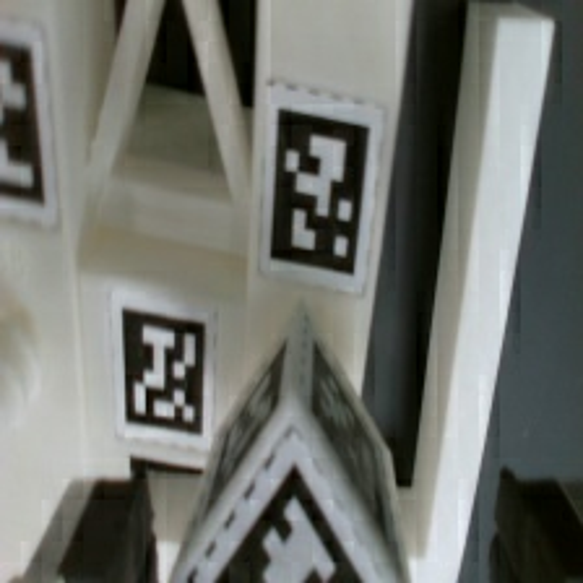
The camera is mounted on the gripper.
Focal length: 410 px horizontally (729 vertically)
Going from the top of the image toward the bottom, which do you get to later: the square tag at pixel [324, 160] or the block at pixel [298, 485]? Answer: the block
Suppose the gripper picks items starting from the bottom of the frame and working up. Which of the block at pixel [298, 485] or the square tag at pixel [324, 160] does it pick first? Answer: the block
